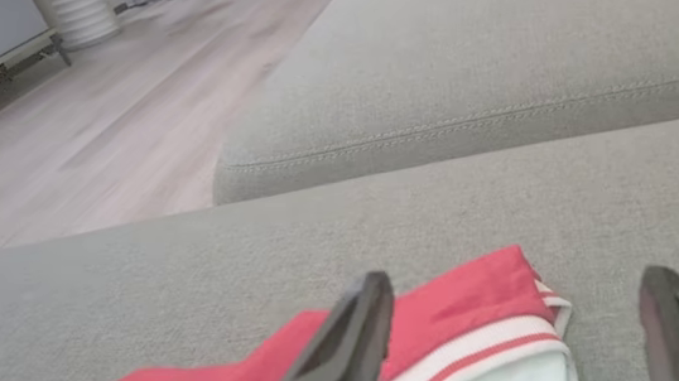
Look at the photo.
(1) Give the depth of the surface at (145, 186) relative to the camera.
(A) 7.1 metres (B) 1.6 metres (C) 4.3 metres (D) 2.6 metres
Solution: B
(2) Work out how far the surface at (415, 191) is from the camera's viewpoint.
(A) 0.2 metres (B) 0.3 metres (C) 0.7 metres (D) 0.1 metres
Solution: B
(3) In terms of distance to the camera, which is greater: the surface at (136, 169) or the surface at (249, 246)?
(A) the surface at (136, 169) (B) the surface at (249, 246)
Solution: A
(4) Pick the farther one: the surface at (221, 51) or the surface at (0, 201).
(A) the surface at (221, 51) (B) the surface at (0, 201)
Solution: A
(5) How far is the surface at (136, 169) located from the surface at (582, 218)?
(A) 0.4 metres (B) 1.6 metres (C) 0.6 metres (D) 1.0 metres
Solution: B
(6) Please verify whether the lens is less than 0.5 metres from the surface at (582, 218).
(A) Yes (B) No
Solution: A
